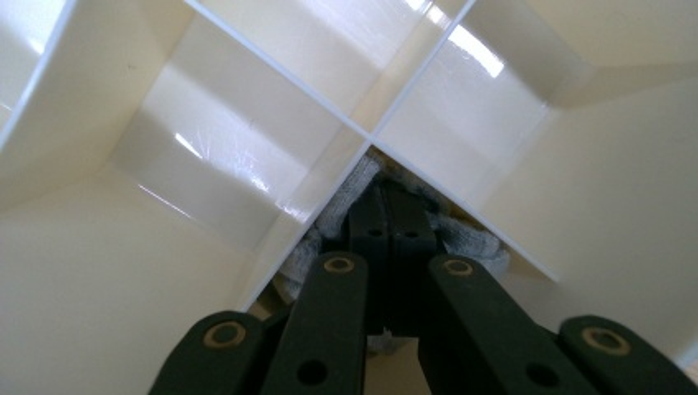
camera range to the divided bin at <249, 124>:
115 millimeters.
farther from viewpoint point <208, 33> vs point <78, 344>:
Point <208, 33>.
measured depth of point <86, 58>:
73 millimeters.
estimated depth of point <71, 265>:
80 millimeters.
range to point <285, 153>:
118 millimeters.
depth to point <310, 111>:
115 millimeters.
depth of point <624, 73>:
104 millimeters.
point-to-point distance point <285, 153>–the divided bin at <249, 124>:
15 millimeters.
